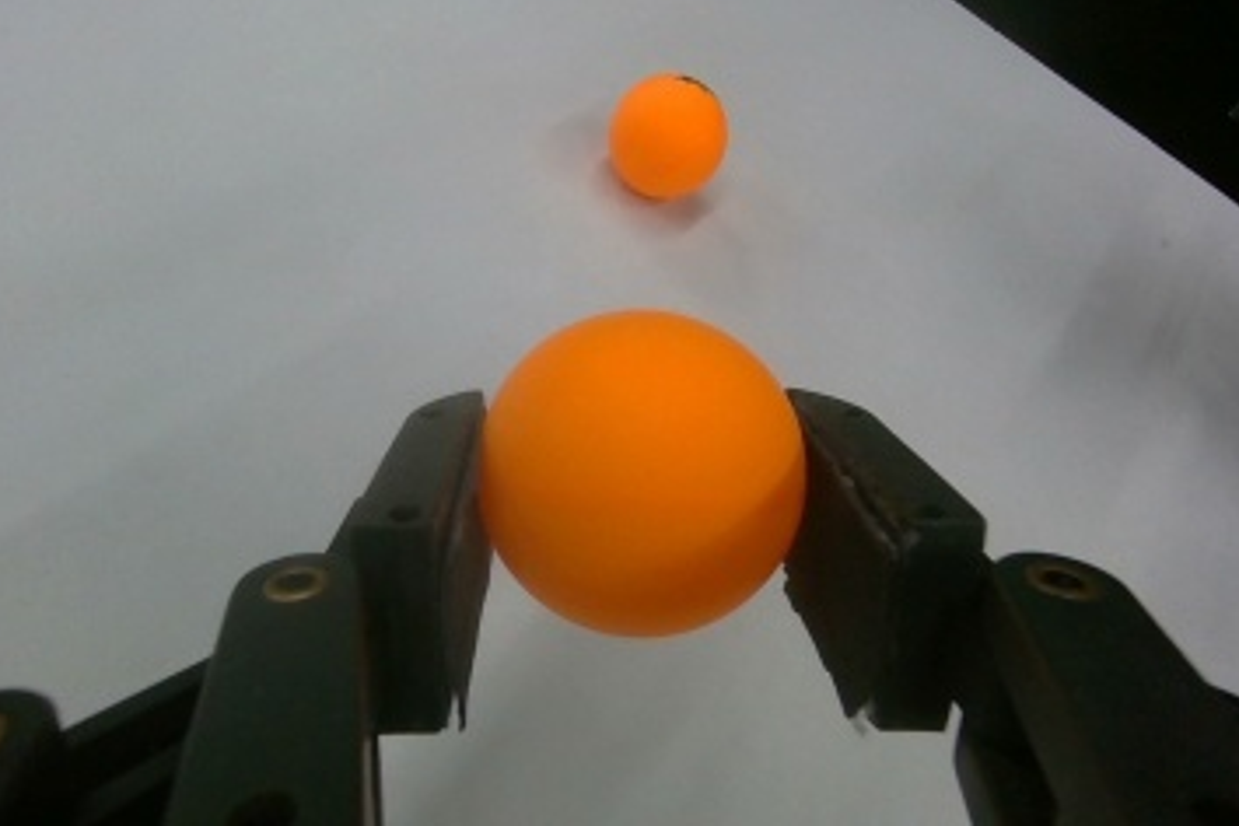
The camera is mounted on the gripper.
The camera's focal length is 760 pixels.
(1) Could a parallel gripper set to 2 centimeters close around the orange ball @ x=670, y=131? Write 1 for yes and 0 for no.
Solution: 0
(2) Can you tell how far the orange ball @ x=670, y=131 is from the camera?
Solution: 24.1 centimeters
